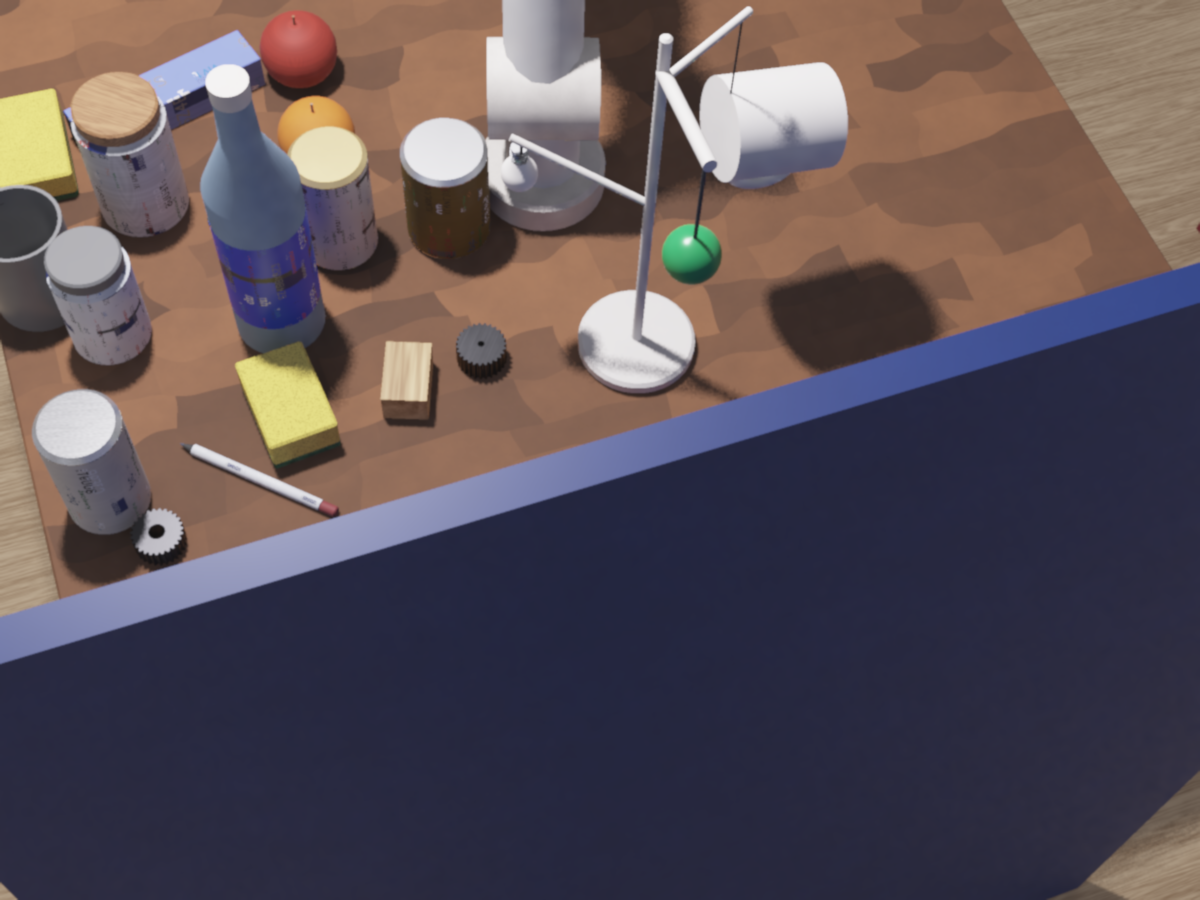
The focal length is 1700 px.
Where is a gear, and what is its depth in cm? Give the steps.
Location: (156, 528)
Endpoints: (135, 547), (183, 526)
Apparent span = √((183 − 135)² + (547 − 526)²) = 52 px
Actual span ≈ 4.1 cm
Depth = focal length × actual span ÷ apparent span = 1700 × 4.1 ÷ 52 = 134.0 cm
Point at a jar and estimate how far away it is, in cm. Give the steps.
Location: (97, 295)
Endpoints: (70, 229), (126, 360)
Apparent span = √((126 − 70)² + (360 − 229)²) = 142 px
Actual span ≈ 12.3 cm
Depth = focal length × actual span ÷ apparent span = 1700 × 12.3 ÷ 142 = 147.3 cm
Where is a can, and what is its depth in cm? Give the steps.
Location: (92, 461)
Endpoints: (54, 481), (132, 442)
Apparent span = √((132 − 54)² + (481 − 442)²) = 87 px
Actual span ≈ 6.5 cm
Depth = focal length × actual span ÷ apparent span = 1700 × 6.5 ÷ 87 = 127.0 cm
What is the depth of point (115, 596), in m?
0.69
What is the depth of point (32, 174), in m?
1.50
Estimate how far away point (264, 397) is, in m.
1.39
